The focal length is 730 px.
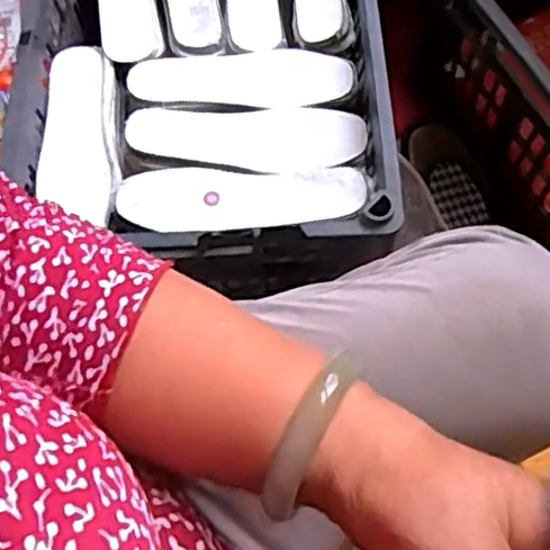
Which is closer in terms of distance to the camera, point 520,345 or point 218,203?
point 520,345

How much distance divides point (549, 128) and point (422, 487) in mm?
530

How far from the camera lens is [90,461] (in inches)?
10.63

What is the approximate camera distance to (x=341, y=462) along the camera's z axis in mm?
288

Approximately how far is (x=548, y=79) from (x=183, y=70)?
0.368m

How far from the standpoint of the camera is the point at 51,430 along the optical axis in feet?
0.873

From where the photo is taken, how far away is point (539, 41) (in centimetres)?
89.3

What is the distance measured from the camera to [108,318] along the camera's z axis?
0.322m

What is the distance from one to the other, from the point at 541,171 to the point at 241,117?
32.6 cm

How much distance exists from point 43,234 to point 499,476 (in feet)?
0.697

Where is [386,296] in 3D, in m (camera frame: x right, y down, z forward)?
(0.064, 0.010, 0.431)

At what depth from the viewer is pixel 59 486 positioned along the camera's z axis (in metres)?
0.252

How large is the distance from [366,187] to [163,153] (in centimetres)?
19.8

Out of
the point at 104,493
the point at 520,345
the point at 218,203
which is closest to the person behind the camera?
the point at 104,493

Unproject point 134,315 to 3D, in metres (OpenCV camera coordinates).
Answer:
(-0.060, 0.016, 0.323)

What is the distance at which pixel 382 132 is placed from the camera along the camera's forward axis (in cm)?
64.4

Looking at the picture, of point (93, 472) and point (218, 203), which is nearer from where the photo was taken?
point (93, 472)

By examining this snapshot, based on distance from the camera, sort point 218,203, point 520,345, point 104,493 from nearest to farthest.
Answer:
1. point 104,493
2. point 520,345
3. point 218,203

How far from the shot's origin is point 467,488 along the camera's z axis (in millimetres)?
270

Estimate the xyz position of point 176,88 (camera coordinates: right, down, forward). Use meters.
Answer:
(-0.101, -0.191, 0.727)

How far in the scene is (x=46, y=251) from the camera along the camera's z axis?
0.331m
